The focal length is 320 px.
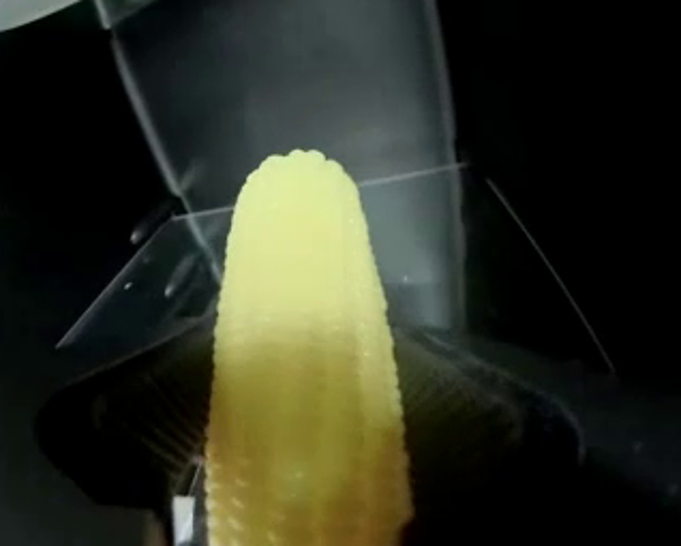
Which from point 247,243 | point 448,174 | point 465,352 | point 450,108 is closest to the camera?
point 465,352

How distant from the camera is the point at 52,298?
7.50 inches

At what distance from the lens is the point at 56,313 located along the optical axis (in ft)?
0.64

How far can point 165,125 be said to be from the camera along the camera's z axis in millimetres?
261

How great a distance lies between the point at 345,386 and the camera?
89mm

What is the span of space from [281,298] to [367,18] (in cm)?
22.1

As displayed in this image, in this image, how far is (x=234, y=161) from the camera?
284 mm

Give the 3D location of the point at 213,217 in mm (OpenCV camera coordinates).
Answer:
(-133, -54, 322)

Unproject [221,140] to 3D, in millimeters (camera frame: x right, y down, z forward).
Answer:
(-111, -119, 269)

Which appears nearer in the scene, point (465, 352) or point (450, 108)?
point (465, 352)

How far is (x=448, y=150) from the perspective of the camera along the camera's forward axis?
10.35 inches

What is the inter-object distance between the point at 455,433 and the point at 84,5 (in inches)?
14.50

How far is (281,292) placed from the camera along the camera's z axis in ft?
0.30

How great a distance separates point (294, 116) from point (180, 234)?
0.18 m

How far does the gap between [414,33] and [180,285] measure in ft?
1.07

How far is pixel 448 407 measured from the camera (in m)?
0.08

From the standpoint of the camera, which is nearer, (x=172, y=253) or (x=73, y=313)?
(x=73, y=313)

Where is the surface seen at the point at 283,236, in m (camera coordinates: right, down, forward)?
(-0.017, -0.010, 0.096)

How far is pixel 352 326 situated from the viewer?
9.4 centimetres

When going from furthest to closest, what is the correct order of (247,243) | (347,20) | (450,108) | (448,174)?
(448,174)
(450,108)
(347,20)
(247,243)

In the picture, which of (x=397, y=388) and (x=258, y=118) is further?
(x=258, y=118)

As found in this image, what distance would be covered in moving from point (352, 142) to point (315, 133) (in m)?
0.03

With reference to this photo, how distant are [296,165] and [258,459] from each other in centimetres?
8.7
